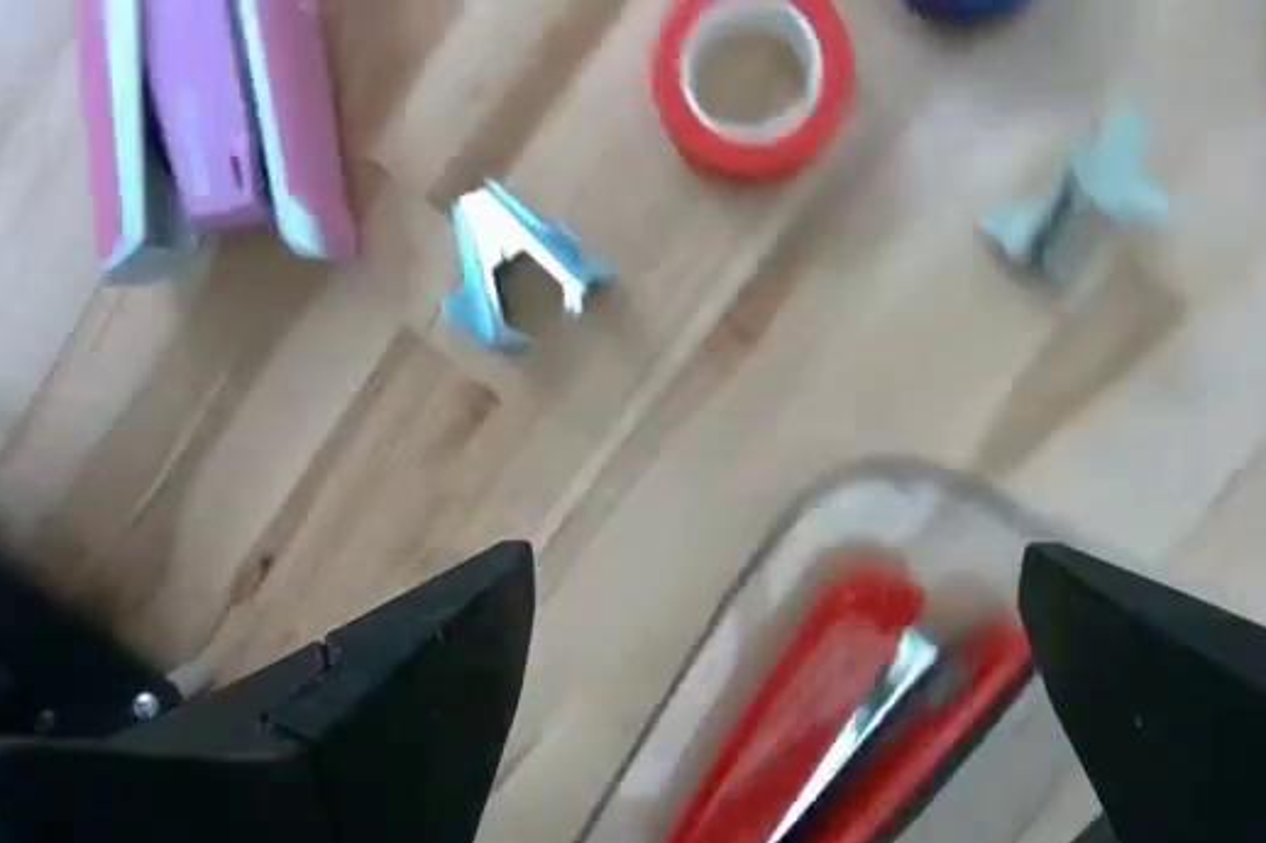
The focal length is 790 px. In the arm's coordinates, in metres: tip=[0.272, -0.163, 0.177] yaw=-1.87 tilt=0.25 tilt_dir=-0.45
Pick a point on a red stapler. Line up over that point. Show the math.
Red stapler: pixel (876, 700)
Going straight down, the gripper lands at: (716, 452)
Gap right in the image ~ 0.051 m
Gap up in the image ~ -0.080 m
Image right, in the arm's axes = (cos(yaw), sin(yaw)) = (cos(-1.87), sin(-1.87)) = (-0.295, -0.956)
Image up, in the arm's axes = (-sin(yaw), cos(yaw)) = (0.956, -0.295)
Move = gap right * image right + gap up * image up = 0.051 * (-0.295, -0.956) + (-0.080) * (0.956, -0.295) = (-0.092, -0.025) m
Target = tip + move = (0.272, -0.163) + (-0.092, -0.025) = (0.180, -0.188) m
Length of the move = sqrt((-0.092)**2 + (-0.025)**2) = 0.095 m
Lined up to begin with (within 0.02 m)? 0.095 >= 0.02, so no
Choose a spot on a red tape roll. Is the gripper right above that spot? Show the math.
Red tape roll: pixel (756, 155)
Going straight down, the gripper lands at: (716, 452)
Gap right in the image ~ 0.011 m
Gap up in the image ~ 0.097 m
Image right, in the arm's axes = (cos(yaw), sin(yaw)) = (cos(-1.87), sin(-1.87)) = (-0.295, -0.956)
Image up, in the arm's axes = (-sin(yaw), cos(yaw)) = (0.956, -0.295)
Move = gap right * image right + gap up * image up = 0.011 * (-0.295, -0.956) + 0.097 * (0.956, -0.295) = (0.089, -0.039) m
Target = tip + move = (0.272, -0.163) + (0.089, -0.039) = (0.361, -0.202) m
Length of the move = sqrt(0.089**2 + (-0.039)**2) = 0.097 m
Lined up (within 0.02 m)? 0.097 >= 0.02, so no
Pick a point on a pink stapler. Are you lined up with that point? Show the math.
Pink stapler: pixel (206, 101)
Going straight down, the gripper lands at: (716, 452)
Gap right in the image ~ -0.165 m
Gap up in the image ~ 0.117 m
Image right, in the arm's axes = (cos(yaw), sin(yaw)) = (cos(-1.87), sin(-1.87)) = (-0.295, -0.956)
Image up, in the arm's axes = (-sin(yaw), cos(yaw)) = (0.956, -0.295)
Move = gap right * image right + gap up * image up = -0.165 * (-0.295, -0.956) + 0.117 * (0.956, -0.295) = (0.161, 0.123) m
Target = tip + move = (0.272, -0.163) + (0.161, 0.123) = (0.433, -0.040) m
Length of the move = sqrt(0.161**2 + 0.123**2) = 0.203 m
Lined up (within 0.02 m)? 0.203 >= 0.02, so no
